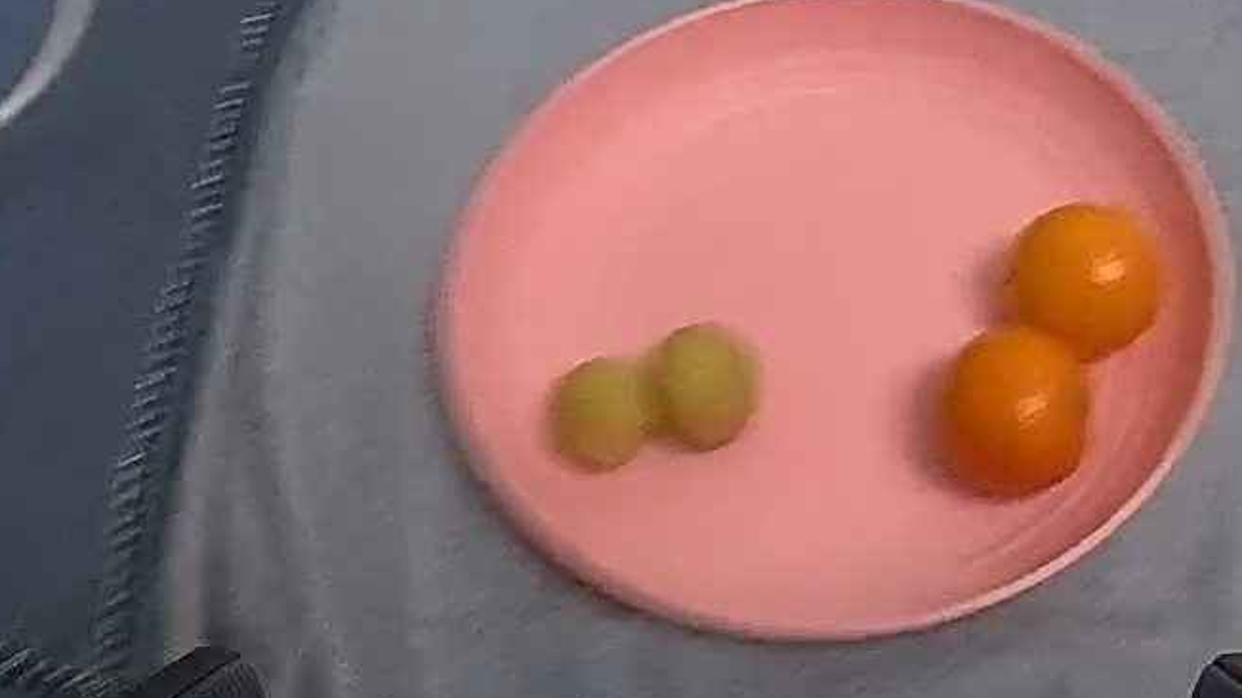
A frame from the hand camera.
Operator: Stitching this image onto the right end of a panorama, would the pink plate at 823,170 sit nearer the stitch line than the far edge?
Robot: no
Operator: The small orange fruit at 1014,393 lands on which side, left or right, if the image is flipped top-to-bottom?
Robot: right
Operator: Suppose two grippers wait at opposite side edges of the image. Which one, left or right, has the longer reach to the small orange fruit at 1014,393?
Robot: left
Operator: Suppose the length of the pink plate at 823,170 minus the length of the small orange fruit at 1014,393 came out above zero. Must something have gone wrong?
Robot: no
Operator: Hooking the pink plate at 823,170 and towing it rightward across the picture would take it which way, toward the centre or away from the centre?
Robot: away from the centre
